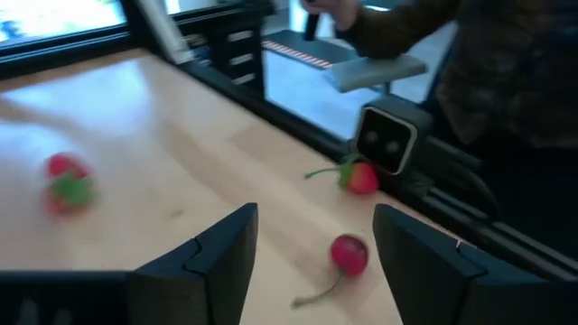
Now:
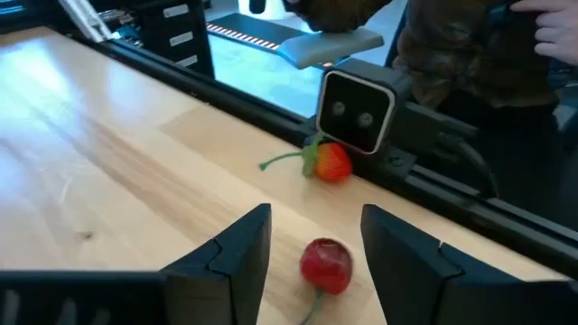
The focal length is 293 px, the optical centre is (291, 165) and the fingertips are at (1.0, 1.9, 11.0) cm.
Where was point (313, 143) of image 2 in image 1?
[349, 162]
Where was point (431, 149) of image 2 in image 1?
[445, 175]
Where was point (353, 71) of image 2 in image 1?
[386, 108]
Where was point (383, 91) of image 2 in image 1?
[407, 126]
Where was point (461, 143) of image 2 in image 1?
[468, 172]
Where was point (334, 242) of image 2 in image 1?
[356, 237]
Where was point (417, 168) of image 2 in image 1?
[434, 190]
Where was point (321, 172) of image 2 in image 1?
[353, 186]
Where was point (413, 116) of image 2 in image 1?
[431, 147]
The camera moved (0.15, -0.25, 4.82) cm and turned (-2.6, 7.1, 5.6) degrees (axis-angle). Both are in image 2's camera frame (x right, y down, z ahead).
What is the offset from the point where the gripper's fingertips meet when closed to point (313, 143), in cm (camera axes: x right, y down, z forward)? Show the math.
In image 1: (349, 162)
Lens distortion: small
With the camera's turn undone = (349, 162) rotated by (2.6, -7.1, -5.6) degrees = (311, 145)
Parallax in x = 311 - 313 = -2 px, too small to triangulate
Depth by eye: about 17.3 cm
Right of the camera = (x - centre x) * depth / focal length = (313 - 291) * 17.3 / 293 = 1.3 cm
Down from the camera = (y - centre y) * depth / focal length = (143 - 165) * 17.3 / 293 = -1.3 cm
Offset = (right, down, depth) - fingertips = (1.3, -1.3, 17.3) - (1.0, 1.9, 11.0) = (0.3, -3.2, 6.3) cm
Between the fingers? no
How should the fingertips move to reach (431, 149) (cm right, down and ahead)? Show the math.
In image 1: (445, 175)
Lens distortion: small
With the camera's turn undone = (445, 175) rotated by (2.6, -7.1, -5.6) degrees = (401, 149)
Parallax in x = 401 - 431 = -30 px
Pixels from centre = 401 - 291 = 110 px
Depth = (focal length * move right - pixels from centre * move ahead) / parallax = (293 * 0.15 - 110 * 4.82) / (-30) = (43.95 - 530.2) / (-30) = -486.25 / (-30) = 16.2 cm
Right of the camera = (x - centre x) * depth / focal length = (431 - 291) * 16.2 / 293 = 7.7 cm
Down from the camera = (y - centre y) * depth / focal length = (149 - 165) * 16.2 / 293 = -0.9 cm
Offset = (right, down, depth) - fingertips = (7.7, -0.9, 16.2) - (1.0, 1.9, 11.0) = (6.7, -2.8, 5.2) cm
Between the fingers? no
